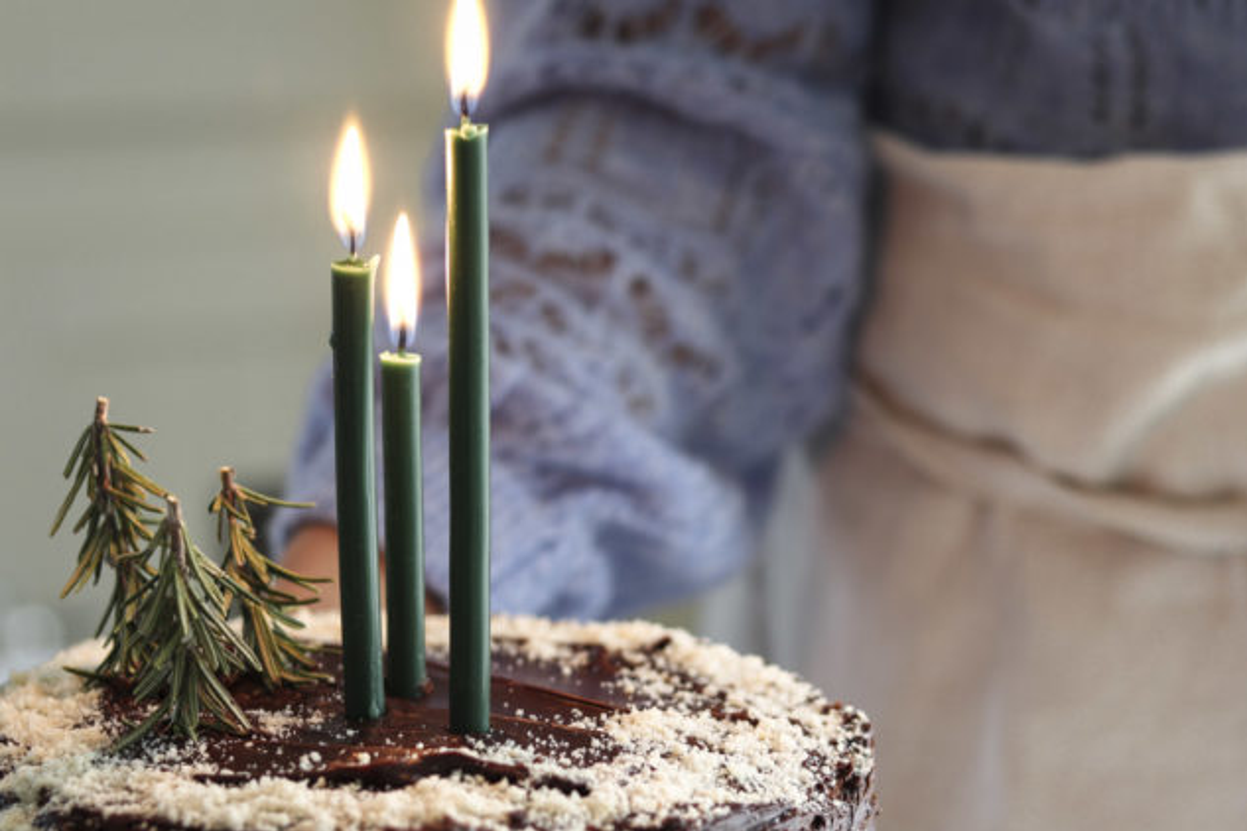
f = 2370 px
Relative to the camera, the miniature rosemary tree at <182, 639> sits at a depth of 47.0 cm.
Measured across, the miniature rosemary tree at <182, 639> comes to 2.6 cm.
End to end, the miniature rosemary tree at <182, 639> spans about 4.8 cm.
